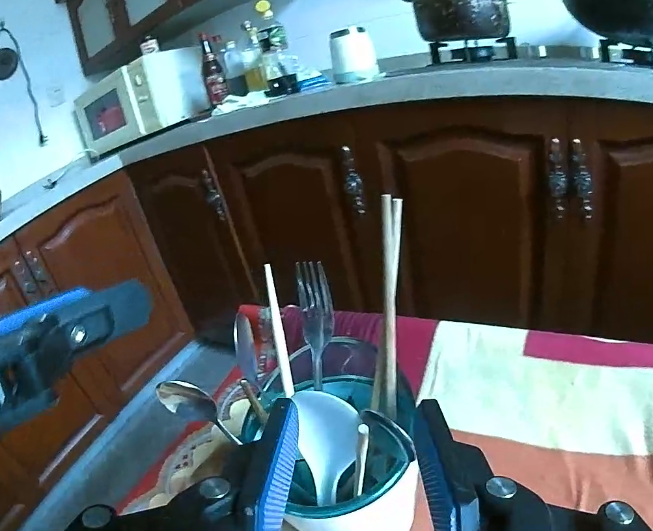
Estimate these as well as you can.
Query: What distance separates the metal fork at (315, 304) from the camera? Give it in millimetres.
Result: 280 mm
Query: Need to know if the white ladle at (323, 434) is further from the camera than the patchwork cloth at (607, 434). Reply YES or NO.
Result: NO
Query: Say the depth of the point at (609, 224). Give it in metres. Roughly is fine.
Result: 0.59 m
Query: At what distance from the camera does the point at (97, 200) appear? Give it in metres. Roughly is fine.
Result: 1.07 m
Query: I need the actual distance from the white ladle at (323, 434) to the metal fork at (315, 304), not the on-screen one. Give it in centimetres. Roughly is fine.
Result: 9 cm
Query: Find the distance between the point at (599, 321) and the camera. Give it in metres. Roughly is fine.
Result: 0.68 m
